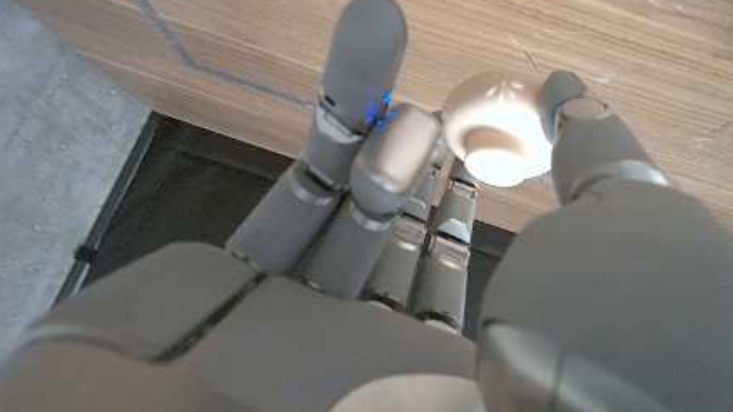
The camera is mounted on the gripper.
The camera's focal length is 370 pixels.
Identify the one closer to the camera: the spot at pixel (595, 82) or the spot at pixel (25, 286). Return JSON.
=> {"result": "spot at pixel (595, 82)"}
Find the distance between the spot at pixel (89, 74) and the camera. Give it in cm. Return JSON.
=> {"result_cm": 65}
Distance from camera: which is greater, the spot at pixel (119, 7) or the spot at pixel (237, 177)? Return JSON.
=> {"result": "spot at pixel (237, 177)"}
